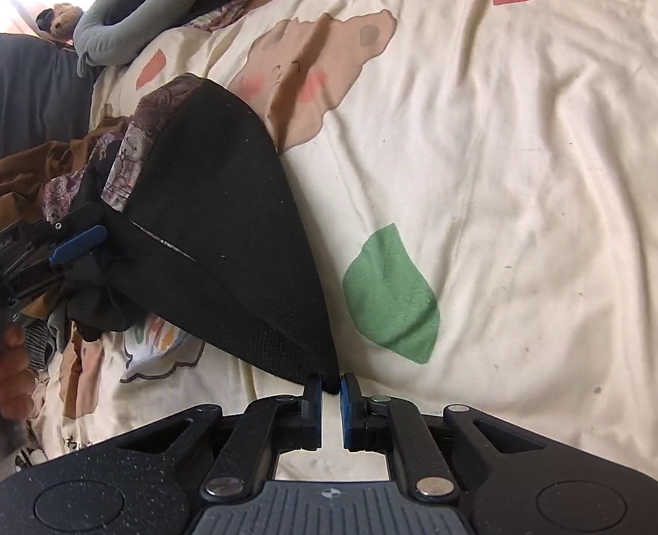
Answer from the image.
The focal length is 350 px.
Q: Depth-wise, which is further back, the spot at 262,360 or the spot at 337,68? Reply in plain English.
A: When the spot at 262,360 and the spot at 337,68 are compared by camera distance, the farther is the spot at 337,68.
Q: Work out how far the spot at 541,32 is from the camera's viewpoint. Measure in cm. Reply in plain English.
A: Seen from the camera, the spot at 541,32 lies at a depth of 18.4 cm.
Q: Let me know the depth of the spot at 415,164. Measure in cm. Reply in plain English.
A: The camera's distance to the spot at 415,164 comes out to 21.0 cm.
